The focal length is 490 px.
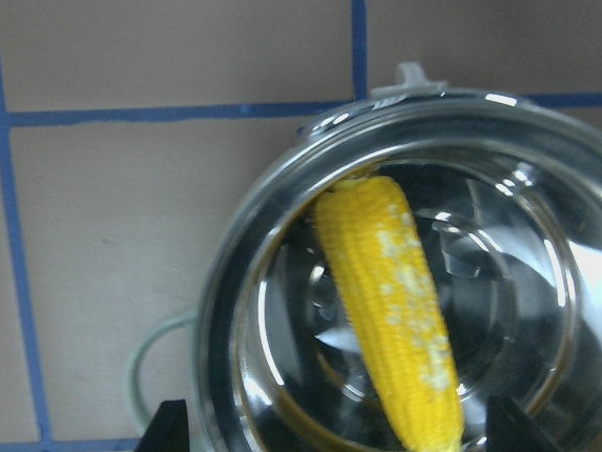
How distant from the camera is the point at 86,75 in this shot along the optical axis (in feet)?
1.080

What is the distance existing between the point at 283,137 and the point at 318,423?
0.194 meters

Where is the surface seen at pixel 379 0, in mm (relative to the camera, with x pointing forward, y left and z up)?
(323, -52, 149)

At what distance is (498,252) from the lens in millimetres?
322

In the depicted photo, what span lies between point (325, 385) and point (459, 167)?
0.169 meters

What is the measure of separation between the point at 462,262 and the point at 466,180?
0.056 m

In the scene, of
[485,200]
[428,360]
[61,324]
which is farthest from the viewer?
[61,324]

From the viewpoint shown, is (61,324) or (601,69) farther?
(61,324)

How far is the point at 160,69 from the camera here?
329mm

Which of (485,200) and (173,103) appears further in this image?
(173,103)

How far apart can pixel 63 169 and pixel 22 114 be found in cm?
4.6

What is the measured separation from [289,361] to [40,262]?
0.639 feet

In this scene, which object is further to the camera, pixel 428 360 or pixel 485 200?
pixel 485 200

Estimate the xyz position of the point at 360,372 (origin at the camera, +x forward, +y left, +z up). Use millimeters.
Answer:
(337, -42, -102)

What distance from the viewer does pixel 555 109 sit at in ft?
1.107

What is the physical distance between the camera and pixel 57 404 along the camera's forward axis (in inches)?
14.63

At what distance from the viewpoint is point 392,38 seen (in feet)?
1.073

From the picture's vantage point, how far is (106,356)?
1.198 ft

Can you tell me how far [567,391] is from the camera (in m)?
0.312

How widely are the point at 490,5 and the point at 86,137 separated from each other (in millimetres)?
287

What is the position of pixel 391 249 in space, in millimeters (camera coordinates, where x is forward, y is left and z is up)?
(267, -50, -13)

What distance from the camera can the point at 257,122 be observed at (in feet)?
1.102

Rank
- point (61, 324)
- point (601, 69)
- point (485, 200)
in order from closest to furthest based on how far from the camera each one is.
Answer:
1. point (485, 200)
2. point (601, 69)
3. point (61, 324)
